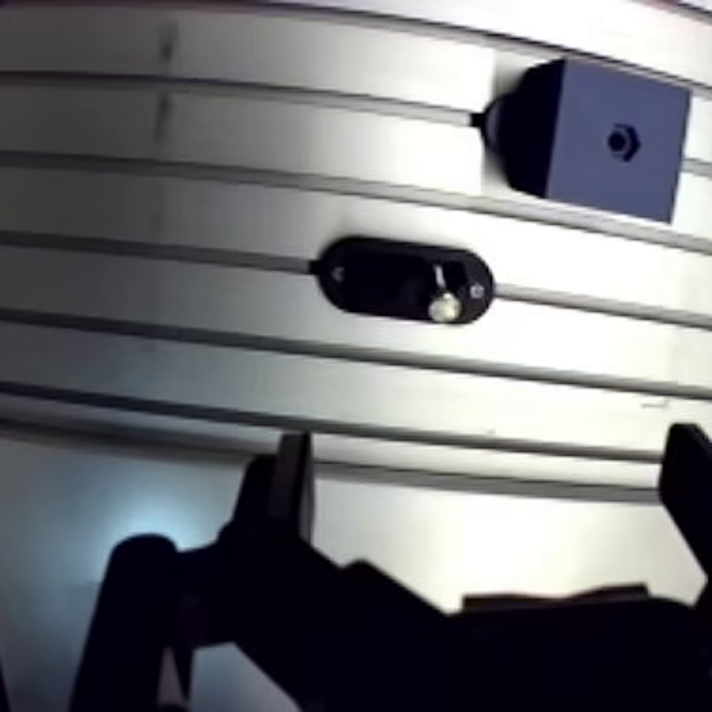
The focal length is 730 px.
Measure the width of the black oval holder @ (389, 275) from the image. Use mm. roughly 45 millimeters
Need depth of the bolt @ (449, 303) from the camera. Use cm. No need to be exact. roughly 39 centimeters
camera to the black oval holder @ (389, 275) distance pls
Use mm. roughly 418 millimeters
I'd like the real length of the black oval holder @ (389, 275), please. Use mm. roughly 113 millimeters
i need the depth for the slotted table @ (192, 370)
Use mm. roughly 444 millimeters
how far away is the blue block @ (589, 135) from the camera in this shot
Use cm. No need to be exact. roughly 34 centimeters
